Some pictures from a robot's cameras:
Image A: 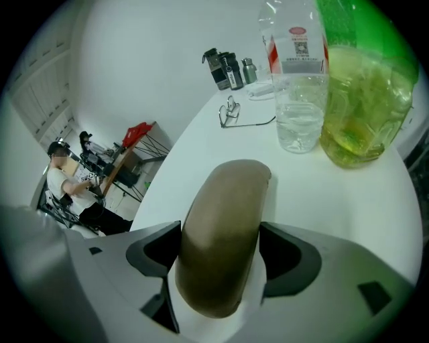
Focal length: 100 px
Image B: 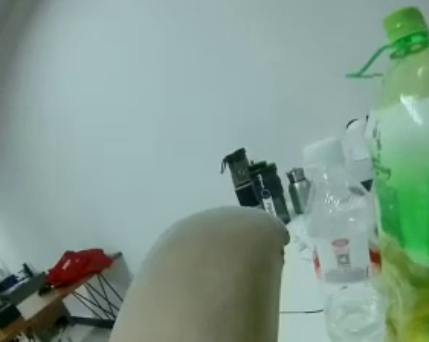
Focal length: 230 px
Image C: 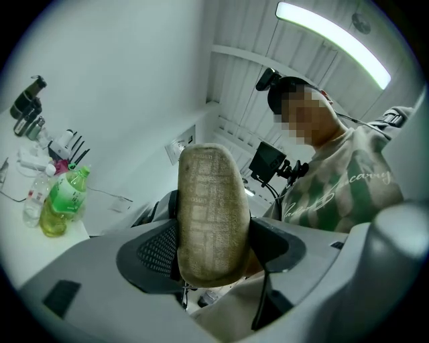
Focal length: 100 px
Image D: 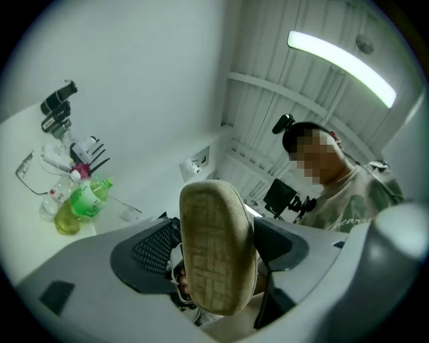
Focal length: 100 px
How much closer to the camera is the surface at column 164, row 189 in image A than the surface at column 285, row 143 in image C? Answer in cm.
132.9
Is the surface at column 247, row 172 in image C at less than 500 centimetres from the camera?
yep
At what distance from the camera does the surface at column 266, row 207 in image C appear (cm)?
330.7
